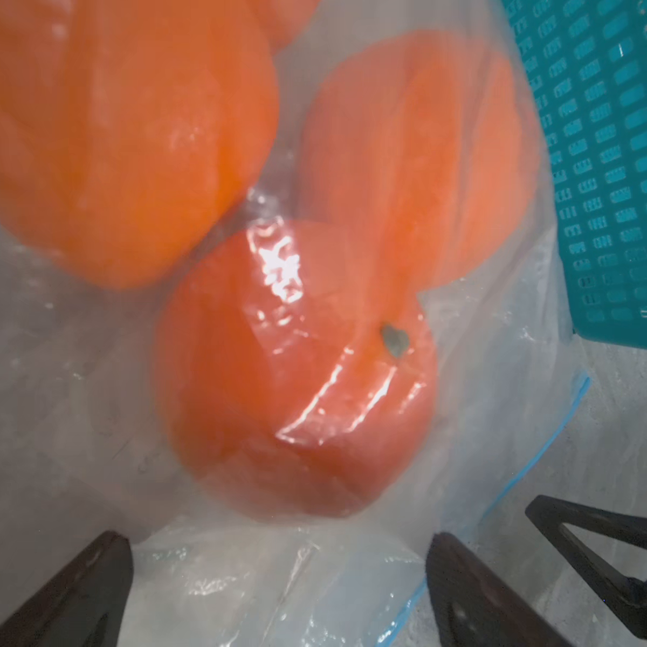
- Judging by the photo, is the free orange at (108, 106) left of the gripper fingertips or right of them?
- left
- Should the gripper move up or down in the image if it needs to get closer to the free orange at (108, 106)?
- up
